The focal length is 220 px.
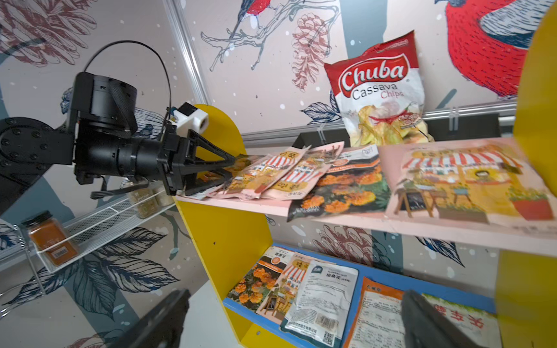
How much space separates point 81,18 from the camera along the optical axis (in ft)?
1.939

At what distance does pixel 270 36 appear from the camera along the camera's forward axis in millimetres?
604

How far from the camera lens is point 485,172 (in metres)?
0.199

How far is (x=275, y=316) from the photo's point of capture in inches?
16.88

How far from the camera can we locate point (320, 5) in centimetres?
50.4

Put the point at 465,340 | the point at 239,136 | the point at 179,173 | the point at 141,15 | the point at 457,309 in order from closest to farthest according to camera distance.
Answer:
the point at 465,340, the point at 179,173, the point at 457,309, the point at 239,136, the point at 141,15

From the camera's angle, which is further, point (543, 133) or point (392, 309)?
point (392, 309)

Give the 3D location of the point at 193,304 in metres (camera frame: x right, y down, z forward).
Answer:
(-0.272, 0.394, 0.721)

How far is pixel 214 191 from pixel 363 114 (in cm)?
30.2

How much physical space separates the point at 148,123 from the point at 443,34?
2.581ft

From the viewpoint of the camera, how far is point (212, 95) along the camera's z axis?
810 mm

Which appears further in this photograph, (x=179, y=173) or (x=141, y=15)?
(x=141, y=15)

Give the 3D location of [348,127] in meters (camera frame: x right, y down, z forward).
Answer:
(0.155, -0.095, 0.471)

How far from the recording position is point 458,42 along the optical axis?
389mm

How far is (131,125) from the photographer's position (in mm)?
331

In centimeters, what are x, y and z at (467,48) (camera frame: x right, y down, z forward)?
(35.0, -21.7, 38.4)

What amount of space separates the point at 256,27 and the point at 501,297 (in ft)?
2.442

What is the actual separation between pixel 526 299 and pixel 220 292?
0.505 metres

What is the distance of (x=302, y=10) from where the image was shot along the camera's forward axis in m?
0.530

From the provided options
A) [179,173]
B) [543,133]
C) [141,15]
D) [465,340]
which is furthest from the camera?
[141,15]

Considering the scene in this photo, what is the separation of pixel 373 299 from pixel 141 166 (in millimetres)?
445

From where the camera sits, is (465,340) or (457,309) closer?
(465,340)

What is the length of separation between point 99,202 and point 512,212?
81.5cm
